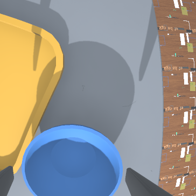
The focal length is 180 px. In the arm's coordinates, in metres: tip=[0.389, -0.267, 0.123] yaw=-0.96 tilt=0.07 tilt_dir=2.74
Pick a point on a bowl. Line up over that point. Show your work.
Bowl: at (72, 168)
Going straight down, the gripper lands at: (72, 154)
Gap right in the image: about 0.000 m
Gap up in the image: about -0.017 m
Image right, in the arm's axes = (cos(yaw), sin(yaw)) = (cos(-0.96), sin(-0.96)) = (0.574, -0.819)
Image up, in the arm's axes = (-sin(yaw), cos(yaw)) = (0.819, 0.574)
Move = gap right * image right + gap up * image up = 0.000 * (0.574, -0.819) + (-0.017) * (0.819, 0.574) = (-0.014, -0.010) m
New position = tip + move = (0.389, -0.267) + (-0.014, -0.010) = (0.375, -0.277) m
Length of the move = sqrt((-0.014)^2 + (-0.010)^2) = 0.017 m
Already lined up (within 0.02 m)? 0.017 < 0.02, so yes
